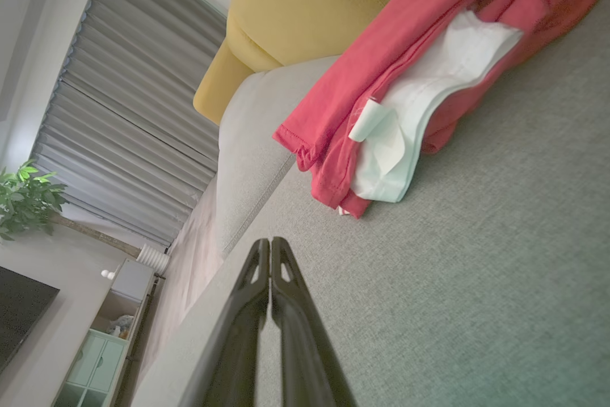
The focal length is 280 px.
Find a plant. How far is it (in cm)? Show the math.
Position in the image: (20, 196)
Edges: (6, 240), (39, 174)
Span in the image = √((39 − 6)² + (240 − 174)²) = 74 px
Real span ≈ 74.8 cm
Distance = focal length × real span / span in the image = 280 × 74.8 / 74 = 283.0 cm
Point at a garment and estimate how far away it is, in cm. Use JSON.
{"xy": [358, 123], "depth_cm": 17.8}
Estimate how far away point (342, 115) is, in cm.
20.3
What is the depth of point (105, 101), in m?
3.223
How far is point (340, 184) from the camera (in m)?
0.204
